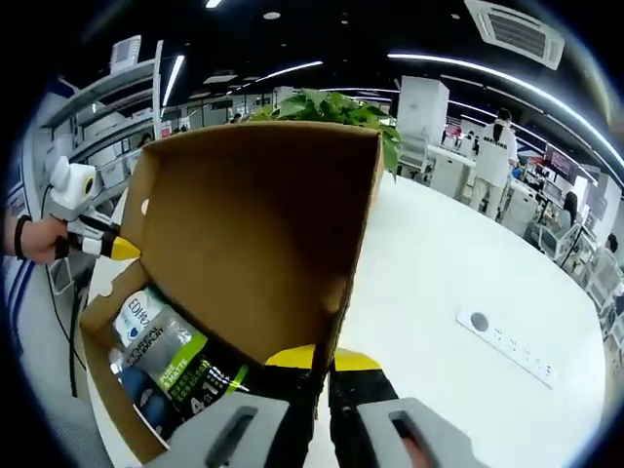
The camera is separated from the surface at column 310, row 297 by 5.0 inches.
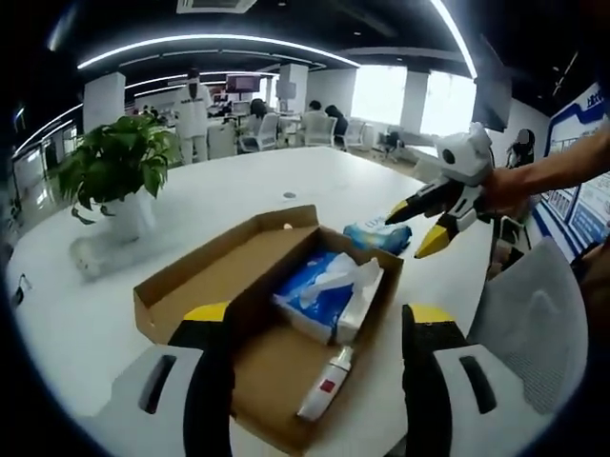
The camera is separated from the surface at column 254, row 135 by 107.9 inches.
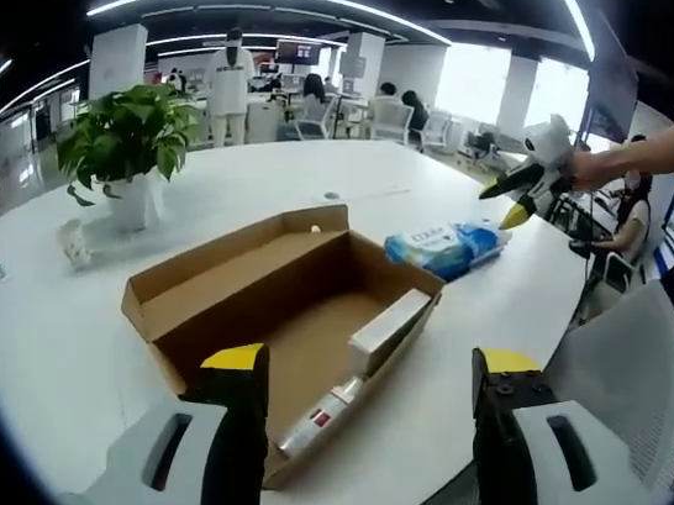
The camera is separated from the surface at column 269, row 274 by 11.1 inches.
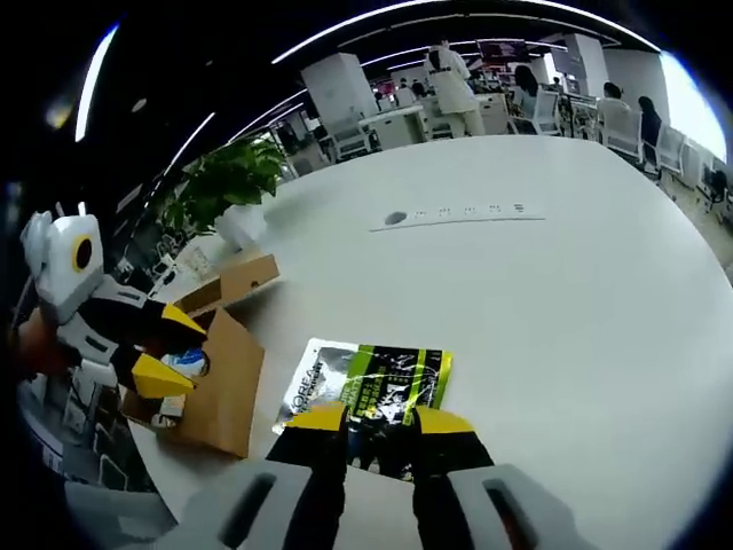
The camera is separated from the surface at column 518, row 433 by 5.5 inches.
